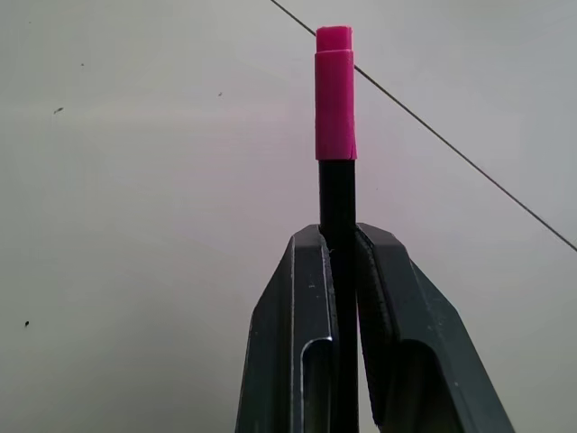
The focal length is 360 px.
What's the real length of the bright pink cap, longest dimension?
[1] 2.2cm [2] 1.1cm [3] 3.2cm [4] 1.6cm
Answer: [3] 3.2cm
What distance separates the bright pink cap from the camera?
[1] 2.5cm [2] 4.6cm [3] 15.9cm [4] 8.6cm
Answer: [4] 8.6cm
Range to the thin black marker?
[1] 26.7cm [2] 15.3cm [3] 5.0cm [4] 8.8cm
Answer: [4] 8.8cm
